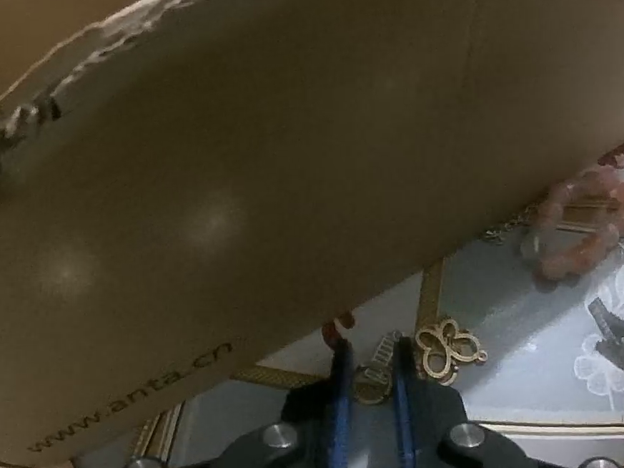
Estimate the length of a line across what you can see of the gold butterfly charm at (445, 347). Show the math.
Physical size ≈ 1.6 cm
Edge pixels: (431, 325), (459, 368)
Apparent size = sqrt((459 - 431)^2 + (368 - 325)^2) = 51 px
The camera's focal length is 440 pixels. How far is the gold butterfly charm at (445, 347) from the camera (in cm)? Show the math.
Distance from the camera = focal length * physical size / apparent size = 440 * 1.6 / 51 = 13.8 cm
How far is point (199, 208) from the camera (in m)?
0.07
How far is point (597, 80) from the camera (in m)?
0.12
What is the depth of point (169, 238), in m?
0.07
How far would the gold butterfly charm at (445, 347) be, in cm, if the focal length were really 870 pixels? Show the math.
Distance from the camera = focal length * physical size / apparent size = 870 * 1.6 / 51 = 27.3 cm
